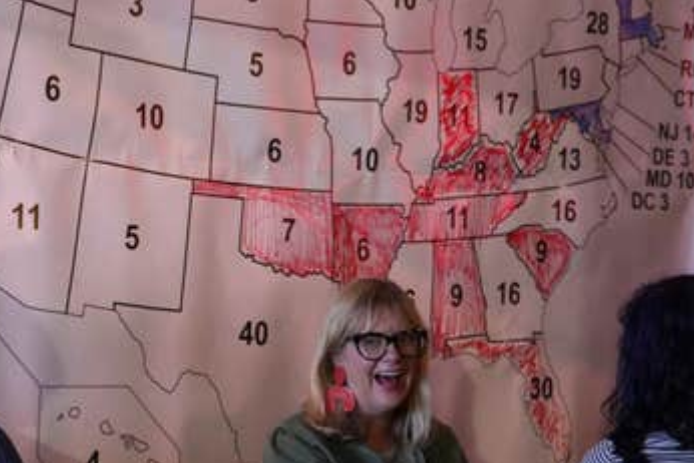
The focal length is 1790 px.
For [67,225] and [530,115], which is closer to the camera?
[67,225]

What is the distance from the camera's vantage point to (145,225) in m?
3.80

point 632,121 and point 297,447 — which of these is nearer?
point 297,447

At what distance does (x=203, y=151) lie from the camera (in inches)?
153

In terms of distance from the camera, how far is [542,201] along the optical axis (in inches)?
172

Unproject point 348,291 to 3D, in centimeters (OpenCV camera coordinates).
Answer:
(0, 13, 384)

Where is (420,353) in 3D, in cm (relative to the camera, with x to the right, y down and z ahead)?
(16, 26, 383)

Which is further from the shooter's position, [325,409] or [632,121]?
[632,121]

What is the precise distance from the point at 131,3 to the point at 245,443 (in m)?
0.99

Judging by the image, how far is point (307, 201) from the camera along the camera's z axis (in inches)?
159

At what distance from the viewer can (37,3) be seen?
12.0ft

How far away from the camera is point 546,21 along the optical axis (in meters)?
4.40

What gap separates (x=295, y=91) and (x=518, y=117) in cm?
63

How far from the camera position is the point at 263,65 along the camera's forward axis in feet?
13.0

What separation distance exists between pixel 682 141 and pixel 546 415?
2.66 feet

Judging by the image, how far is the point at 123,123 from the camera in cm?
377

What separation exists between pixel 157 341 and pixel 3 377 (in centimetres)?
36

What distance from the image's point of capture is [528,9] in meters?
4.37

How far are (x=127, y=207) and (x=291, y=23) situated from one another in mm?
582

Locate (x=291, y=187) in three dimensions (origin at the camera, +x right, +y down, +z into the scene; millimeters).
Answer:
(-123, -98, 4003)

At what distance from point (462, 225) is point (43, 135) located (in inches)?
42.7
